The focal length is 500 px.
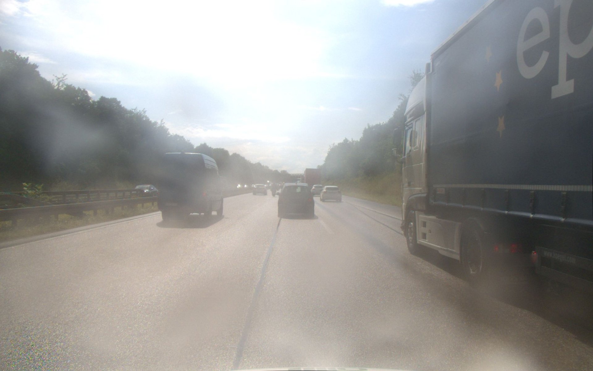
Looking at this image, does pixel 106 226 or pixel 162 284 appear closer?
pixel 162 284

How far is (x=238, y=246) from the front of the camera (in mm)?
11894

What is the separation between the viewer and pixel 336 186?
149 feet

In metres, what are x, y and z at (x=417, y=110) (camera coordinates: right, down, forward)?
(2.62, -1.54, 11.25)

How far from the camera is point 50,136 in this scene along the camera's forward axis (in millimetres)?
70002

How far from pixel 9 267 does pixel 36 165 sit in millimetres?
64506

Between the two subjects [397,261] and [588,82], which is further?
[397,261]

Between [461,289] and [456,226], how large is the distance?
1405 millimetres

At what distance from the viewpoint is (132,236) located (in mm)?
14205

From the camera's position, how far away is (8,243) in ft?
40.3

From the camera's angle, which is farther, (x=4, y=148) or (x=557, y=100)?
(x=4, y=148)

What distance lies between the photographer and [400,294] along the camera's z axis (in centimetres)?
697

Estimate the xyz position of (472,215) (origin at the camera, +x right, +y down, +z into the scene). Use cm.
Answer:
(309, 58, 903)

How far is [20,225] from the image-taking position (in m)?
15.0

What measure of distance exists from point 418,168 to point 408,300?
16.2ft

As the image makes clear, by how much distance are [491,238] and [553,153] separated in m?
2.33

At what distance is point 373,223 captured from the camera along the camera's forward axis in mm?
19443

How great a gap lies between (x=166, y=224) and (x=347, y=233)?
6.83m

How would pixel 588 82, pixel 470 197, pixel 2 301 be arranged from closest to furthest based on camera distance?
pixel 588 82 → pixel 2 301 → pixel 470 197

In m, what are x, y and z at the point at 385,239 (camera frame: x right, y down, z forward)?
(2.34, 1.51, 13.94)

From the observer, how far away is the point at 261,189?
69.2 meters

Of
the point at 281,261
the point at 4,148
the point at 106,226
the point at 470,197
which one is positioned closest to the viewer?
the point at 470,197

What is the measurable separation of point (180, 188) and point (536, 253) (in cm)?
1449
